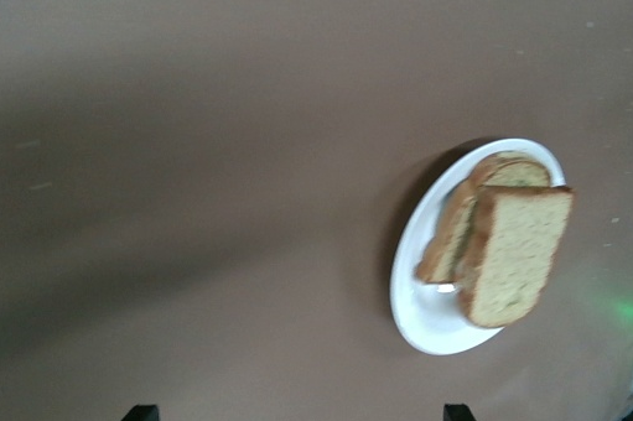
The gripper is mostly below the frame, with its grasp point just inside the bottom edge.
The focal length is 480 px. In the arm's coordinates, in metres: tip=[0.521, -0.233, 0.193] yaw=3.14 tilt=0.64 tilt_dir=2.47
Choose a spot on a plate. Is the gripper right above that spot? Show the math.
Plate: pixel (430, 320)
Spot straight below the gripper: (166, 215)
Offset right in the image ≈ 0.226 m
Offset up in the image ≈ -0.167 m
Image right, in the arm's axes = (cos(yaw), sin(yaw)) = (cos(3.14), sin(3.14)) = (-1.000, 0.002)
Image up, in the arm's axes = (-sin(yaw), cos(yaw)) = (-0.002, -1.000)
Move = offset right × image right + offset up × image up = 0.226 × (-1.000, 0.002) + (-0.167) × (-0.002, -1.000) = (-0.226, 0.167) m
Goal = tip + move = (0.521, -0.233) + (-0.226, 0.167) = (0.295, -0.066) m
Length of the move = √((-0.226)² + 0.167²) = 0.281 m
Lined up (within 0.02 m)? 0.281 ≥ 0.02, so no
